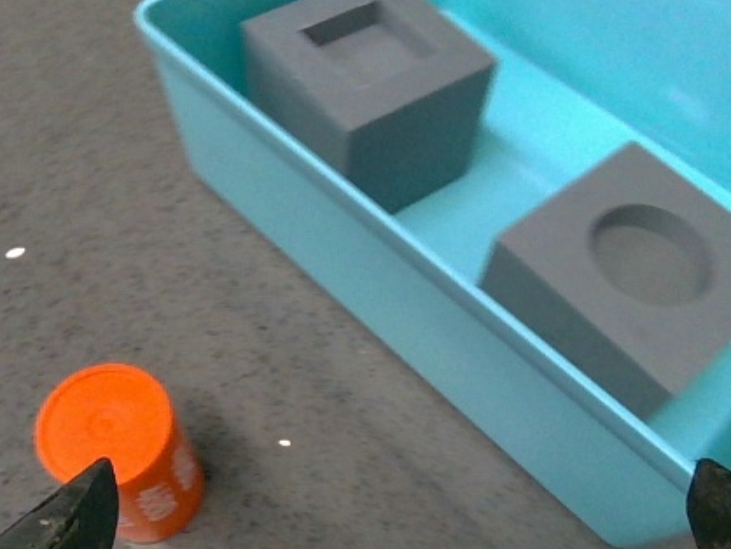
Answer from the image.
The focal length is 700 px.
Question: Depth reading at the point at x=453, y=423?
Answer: 323 mm

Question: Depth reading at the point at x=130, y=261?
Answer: 362 mm

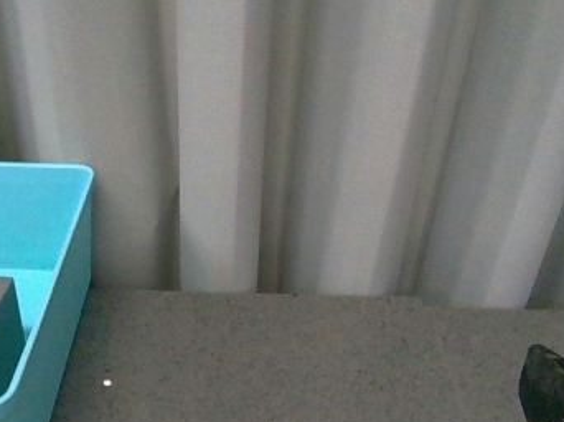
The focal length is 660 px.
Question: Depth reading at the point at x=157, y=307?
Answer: 520 mm

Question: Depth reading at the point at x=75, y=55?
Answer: 444 mm

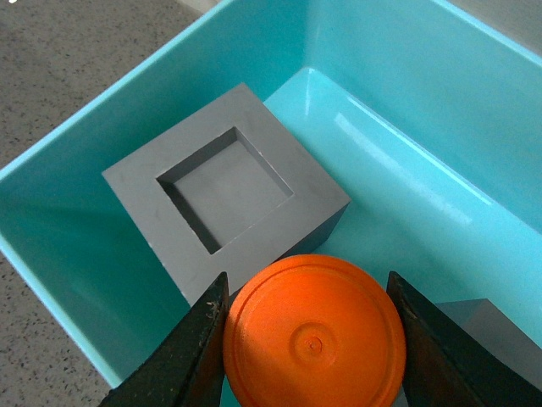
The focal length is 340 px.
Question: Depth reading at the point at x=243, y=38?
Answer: 209 mm

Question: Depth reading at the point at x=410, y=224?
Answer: 242 mm

